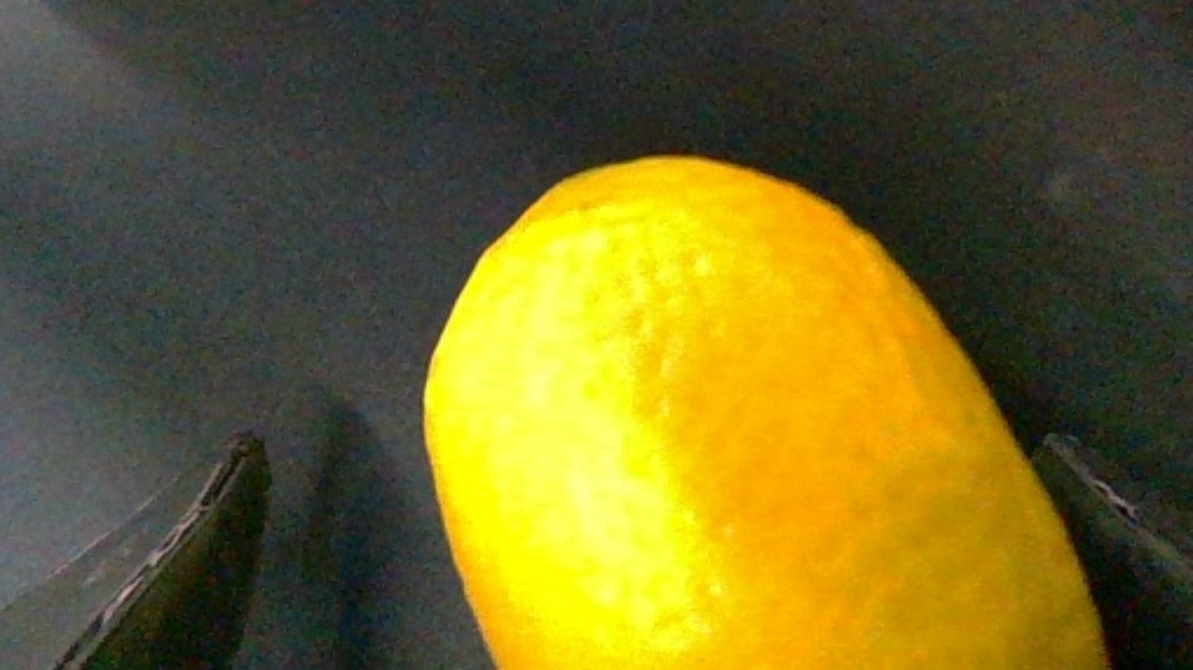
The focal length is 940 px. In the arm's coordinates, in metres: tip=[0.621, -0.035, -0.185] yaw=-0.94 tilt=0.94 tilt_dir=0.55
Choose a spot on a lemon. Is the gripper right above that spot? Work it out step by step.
Lemon: pixel (753, 486)
Where the gripper would land: (638, 468)
Error right in the picture ≈ 0.004 m
Error up in the picture ≈ -0.007 m
Picture right, in the arm's axes = (cos(yaw), sin(yaw)) = (cos(-0.94), sin(-0.94)) = (0.590, -0.808)
Picture up, in the arm's axes = (-sin(yaw), cos(yaw)) = (0.808, 0.590)
Move = error right × picture right + error up × picture up = 0.004 × (0.590, -0.808) + (-0.007) × (0.808, 0.590) = (-0.003, -0.007) m
Target = tip + move = (0.621, -0.035) + (-0.003, -0.007) = (0.618, -0.042) m
Distance to move = √((-0.003)² + (-0.007)²) = 0.008 m
Lined up (within 0.02 m)? 0.008 < 0.02, so yes
